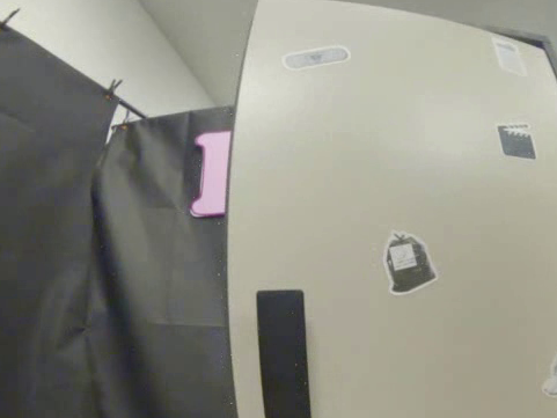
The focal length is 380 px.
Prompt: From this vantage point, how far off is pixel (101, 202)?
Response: Approx. 113 centimetres

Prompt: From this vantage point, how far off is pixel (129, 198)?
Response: Approx. 115 centimetres

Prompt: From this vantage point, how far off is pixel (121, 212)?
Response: Approx. 112 centimetres

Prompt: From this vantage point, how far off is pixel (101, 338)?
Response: Approx. 94 centimetres

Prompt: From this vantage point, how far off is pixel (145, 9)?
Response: Approx. 202 centimetres

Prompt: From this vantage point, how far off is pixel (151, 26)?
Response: Approx. 209 centimetres

